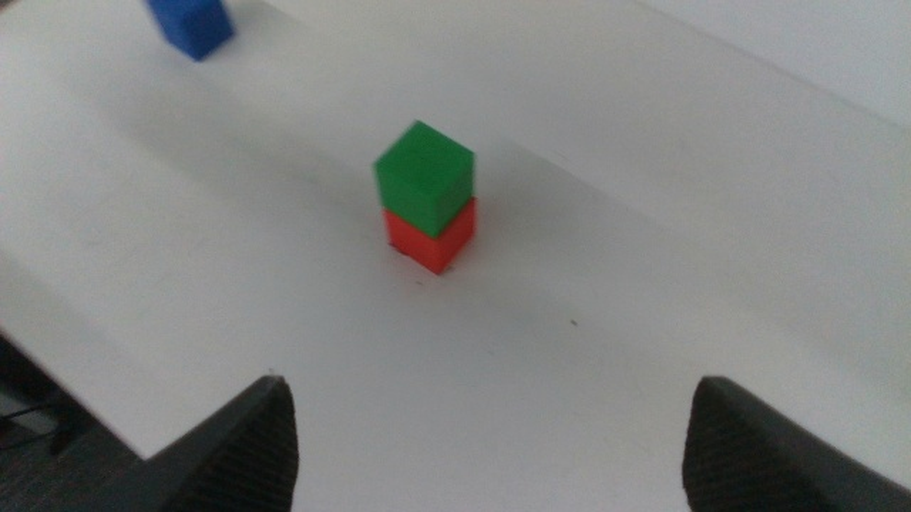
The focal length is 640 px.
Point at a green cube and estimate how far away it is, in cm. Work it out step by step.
Position in the image: (424, 168)
Edge pixels: (386, 153), (466, 203)
Size in the image = √((466 − 386)² + (203 − 153)²) = 94 px
Real size ≈ 6.8 cm
Distance = focal length × real size / size in the image = 640 × 6.8 / 94 = 46.3 cm
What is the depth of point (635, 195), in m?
0.544
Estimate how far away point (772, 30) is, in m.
0.591
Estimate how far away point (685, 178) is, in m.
0.553
